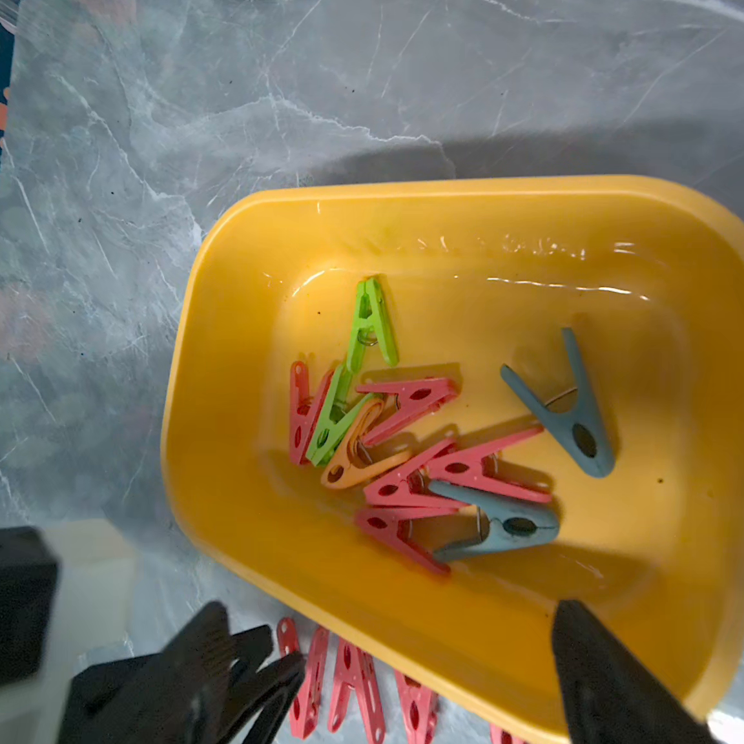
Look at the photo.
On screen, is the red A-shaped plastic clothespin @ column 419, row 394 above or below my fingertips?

above

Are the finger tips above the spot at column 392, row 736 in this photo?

yes

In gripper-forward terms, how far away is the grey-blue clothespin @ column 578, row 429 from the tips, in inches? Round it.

4 inches

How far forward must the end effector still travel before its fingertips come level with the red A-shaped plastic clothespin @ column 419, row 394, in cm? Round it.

13 centimeters

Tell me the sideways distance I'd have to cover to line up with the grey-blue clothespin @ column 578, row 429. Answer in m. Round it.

0.08 meters to the right

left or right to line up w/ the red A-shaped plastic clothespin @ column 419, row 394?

right

